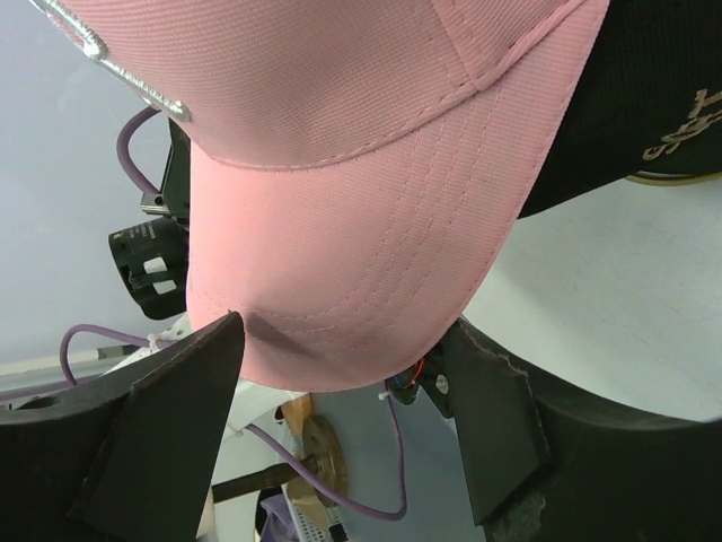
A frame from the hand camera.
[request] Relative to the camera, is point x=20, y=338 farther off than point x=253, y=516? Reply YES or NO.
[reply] NO
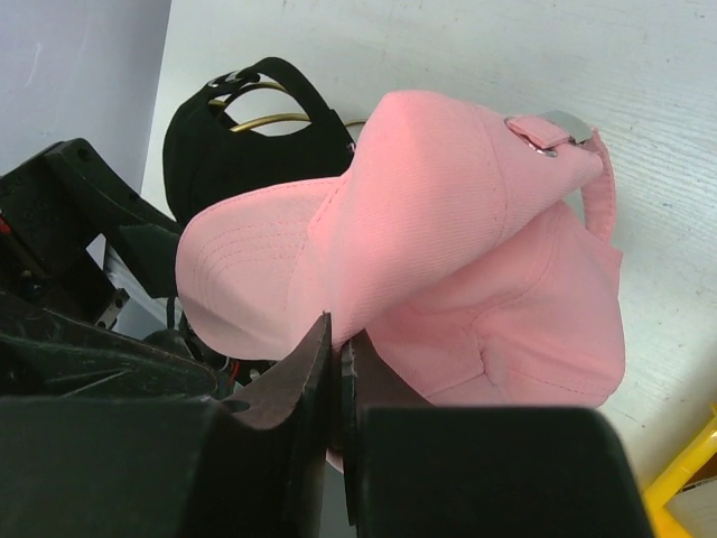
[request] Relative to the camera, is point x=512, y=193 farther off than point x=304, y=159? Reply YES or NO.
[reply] NO
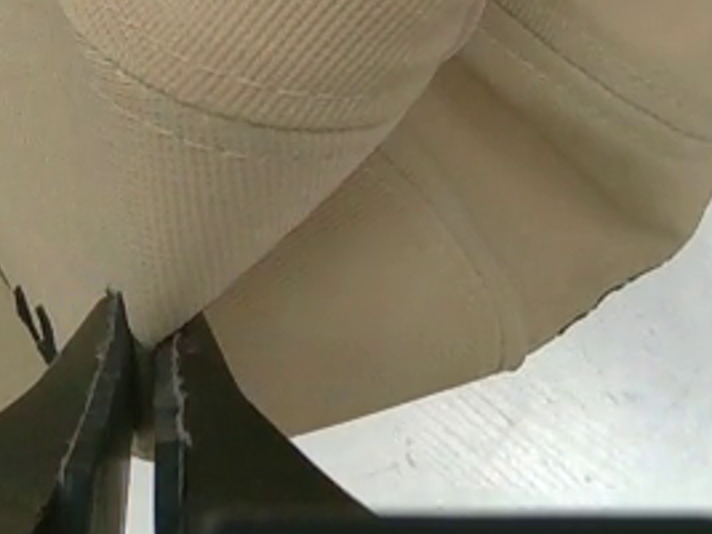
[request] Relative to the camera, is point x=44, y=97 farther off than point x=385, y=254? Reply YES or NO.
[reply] NO
